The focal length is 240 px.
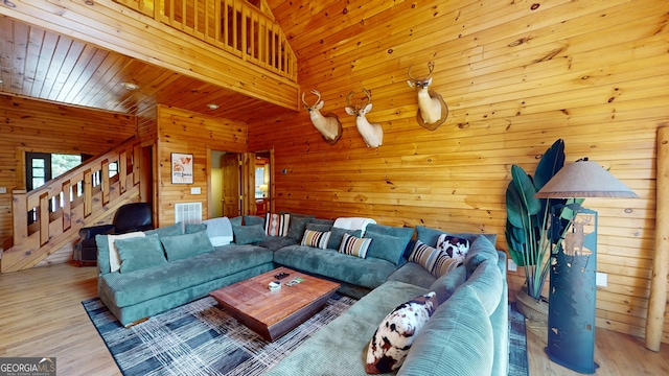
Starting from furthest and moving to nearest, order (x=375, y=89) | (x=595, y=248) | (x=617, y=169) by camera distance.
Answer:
1. (x=375, y=89)
2. (x=617, y=169)
3. (x=595, y=248)

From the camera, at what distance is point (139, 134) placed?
18.0 ft

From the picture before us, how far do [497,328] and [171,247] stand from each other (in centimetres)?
365

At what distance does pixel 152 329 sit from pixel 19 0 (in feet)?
10.7

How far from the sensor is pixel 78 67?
3211 millimetres

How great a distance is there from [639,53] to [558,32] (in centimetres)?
70

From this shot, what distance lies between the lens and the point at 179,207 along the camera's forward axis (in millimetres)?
4836

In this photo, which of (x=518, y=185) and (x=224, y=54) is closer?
(x=518, y=185)

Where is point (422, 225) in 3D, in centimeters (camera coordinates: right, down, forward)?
(131, 55, 361)

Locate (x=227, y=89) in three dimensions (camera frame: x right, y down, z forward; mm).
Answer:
(-1607, -1482, 3658)

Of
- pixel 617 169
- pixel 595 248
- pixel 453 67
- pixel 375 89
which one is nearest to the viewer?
pixel 595 248

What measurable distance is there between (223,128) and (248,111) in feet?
3.44

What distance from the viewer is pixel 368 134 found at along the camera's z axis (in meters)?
3.83

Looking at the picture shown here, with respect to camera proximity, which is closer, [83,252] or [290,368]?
[290,368]

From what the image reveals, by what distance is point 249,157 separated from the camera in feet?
19.2

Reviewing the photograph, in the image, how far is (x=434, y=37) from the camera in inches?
133

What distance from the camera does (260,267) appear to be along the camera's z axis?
147 inches

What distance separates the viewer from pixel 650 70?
2.31 meters

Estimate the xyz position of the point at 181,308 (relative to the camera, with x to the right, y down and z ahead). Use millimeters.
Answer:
(-1793, 1414, 2855)

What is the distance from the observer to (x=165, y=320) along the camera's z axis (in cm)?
262

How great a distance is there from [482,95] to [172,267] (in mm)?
4426

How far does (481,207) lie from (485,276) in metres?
1.93

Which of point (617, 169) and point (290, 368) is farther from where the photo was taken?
point (617, 169)
